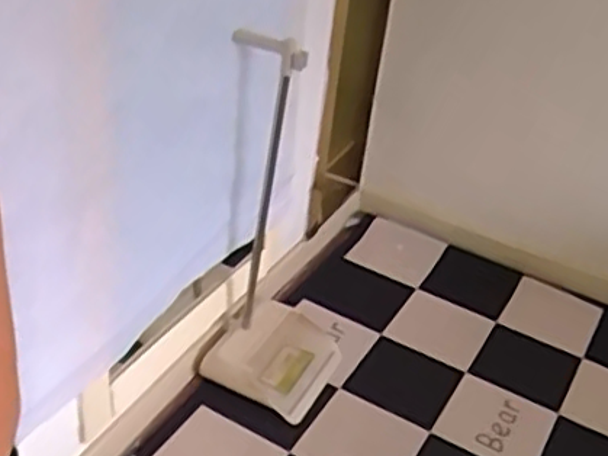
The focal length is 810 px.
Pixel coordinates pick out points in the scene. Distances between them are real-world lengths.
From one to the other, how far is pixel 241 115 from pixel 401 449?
0.73 metres

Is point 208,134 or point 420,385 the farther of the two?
point 420,385

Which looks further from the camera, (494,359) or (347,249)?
(347,249)

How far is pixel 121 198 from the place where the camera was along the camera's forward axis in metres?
1.52

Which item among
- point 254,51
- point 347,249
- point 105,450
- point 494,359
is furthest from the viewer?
point 347,249

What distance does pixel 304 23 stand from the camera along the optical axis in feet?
5.54

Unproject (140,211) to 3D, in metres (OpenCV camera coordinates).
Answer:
(-0.312, -0.032, 1.538)

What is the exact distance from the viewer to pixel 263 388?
1.75 metres

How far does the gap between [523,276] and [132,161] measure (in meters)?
1.11

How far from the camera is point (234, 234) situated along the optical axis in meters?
1.70

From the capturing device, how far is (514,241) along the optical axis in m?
2.24

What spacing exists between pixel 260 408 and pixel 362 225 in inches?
31.14

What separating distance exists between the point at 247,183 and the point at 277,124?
0.13m

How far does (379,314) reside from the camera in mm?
2098

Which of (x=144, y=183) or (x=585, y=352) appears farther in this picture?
(x=585, y=352)

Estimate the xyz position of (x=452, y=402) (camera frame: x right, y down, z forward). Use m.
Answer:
(0.326, 0.386, 1.813)

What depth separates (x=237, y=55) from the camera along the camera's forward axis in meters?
1.44

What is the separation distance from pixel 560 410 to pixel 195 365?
822 millimetres

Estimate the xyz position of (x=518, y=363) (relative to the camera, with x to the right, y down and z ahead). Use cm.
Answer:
(50.8, 32.1, 195.0)

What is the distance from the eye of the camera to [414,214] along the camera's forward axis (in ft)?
7.77

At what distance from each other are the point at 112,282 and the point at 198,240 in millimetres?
181

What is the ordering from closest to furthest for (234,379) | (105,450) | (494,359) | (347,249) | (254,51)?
(254,51), (105,450), (234,379), (494,359), (347,249)

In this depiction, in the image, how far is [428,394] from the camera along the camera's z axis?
1.78m
